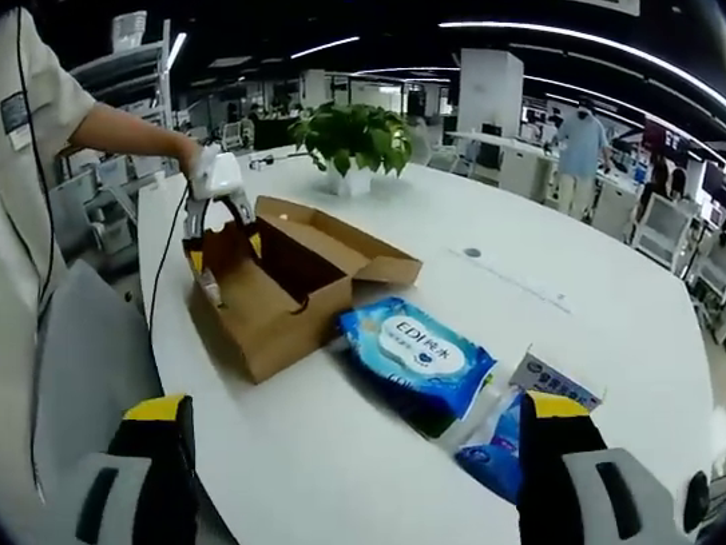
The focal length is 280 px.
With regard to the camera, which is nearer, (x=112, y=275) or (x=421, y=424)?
(x=421, y=424)

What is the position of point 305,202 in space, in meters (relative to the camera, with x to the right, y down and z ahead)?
(-0.170, -0.209, 0.807)

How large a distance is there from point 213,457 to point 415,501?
20.8cm

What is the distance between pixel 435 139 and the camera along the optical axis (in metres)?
4.807

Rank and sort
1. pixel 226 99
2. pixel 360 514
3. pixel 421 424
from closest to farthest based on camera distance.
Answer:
pixel 360 514 → pixel 421 424 → pixel 226 99

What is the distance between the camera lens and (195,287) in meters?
0.460

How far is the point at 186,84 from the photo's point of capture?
4.269 meters

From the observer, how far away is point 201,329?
0.373m

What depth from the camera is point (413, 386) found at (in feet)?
0.836

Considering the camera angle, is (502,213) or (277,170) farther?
(277,170)

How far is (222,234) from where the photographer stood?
478 millimetres

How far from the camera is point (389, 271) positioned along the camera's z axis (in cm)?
38.6

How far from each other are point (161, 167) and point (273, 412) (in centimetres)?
239.8

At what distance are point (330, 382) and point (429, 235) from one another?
426 millimetres

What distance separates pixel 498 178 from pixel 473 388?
4.531 meters

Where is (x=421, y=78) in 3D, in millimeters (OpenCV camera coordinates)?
(1341, -4350, 5120)

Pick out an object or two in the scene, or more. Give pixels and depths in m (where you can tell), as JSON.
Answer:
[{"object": "blue soft wipes pack", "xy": [415, 345], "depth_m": 0.309}, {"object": "potted plant", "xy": [354, 136], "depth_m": 0.710}, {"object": "box", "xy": [277, 310]}]

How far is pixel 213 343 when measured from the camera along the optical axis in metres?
0.352
